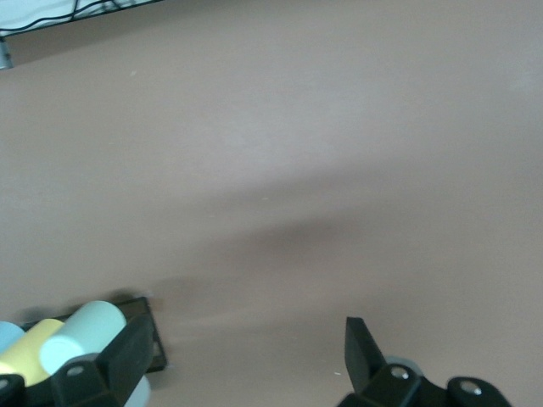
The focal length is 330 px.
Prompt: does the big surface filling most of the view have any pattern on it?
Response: no, it's plain and smooth, with just some soft shadows and a few tiny pale specks.

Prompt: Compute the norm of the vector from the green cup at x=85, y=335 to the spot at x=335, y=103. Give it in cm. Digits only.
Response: 46.6

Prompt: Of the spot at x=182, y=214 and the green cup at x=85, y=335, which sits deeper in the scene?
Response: spot at x=182, y=214

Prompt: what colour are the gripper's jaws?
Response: they're black, with silvery screws.

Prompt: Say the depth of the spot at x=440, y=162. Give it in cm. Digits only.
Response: 50.7

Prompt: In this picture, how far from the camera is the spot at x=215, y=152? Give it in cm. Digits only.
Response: 51.0

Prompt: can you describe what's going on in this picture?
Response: a gripper's two jaws poke in along the bottom edge, over a mostly bare beige surface. a few pastel cup-like things sit together in a dark holder at the lower left, partly hidden by one jaw. at the top left corner there's a bit of something pale with dark cables across it.

